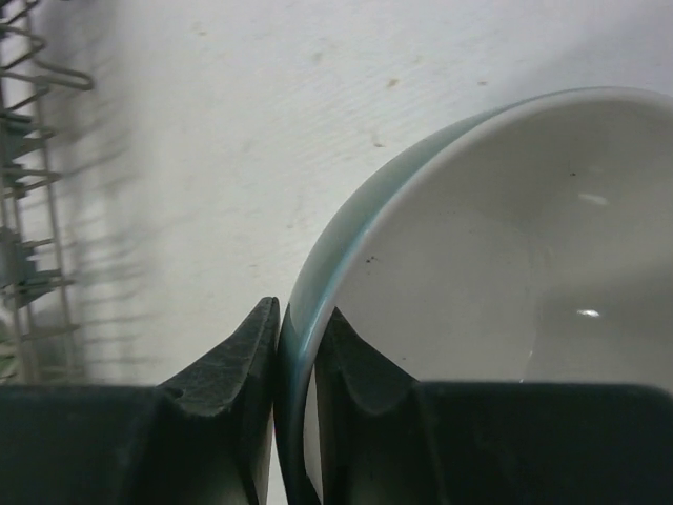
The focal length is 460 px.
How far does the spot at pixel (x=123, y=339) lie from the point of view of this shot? Around 316 mm
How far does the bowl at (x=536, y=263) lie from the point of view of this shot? Around 190 mm
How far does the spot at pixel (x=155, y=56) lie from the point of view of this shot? Around 293 mm
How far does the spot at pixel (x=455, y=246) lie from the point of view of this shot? Around 178 mm
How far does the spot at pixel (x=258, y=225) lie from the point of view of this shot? Around 263 mm
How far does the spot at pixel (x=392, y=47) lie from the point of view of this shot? Around 224 mm
